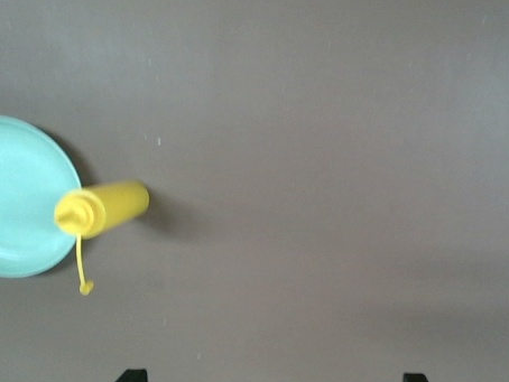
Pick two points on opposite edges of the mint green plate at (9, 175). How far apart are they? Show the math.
True span ~ 19.9 cm
Edge pixels: (13, 119), (13, 277)
Span in the image = 277 - 119 = 158 px
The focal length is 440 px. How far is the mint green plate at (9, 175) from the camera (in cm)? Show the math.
Distance from the camera = focal length * true span / span in the image = 440 * 19.9 / 158 = 55.4 cm
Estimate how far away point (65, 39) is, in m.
0.521
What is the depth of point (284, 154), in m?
0.550
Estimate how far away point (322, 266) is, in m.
0.579
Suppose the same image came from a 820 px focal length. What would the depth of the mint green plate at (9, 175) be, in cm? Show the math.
Distance from the camera = focal length * true span / span in the image = 820 * 19.9 / 158 = 103.3 cm
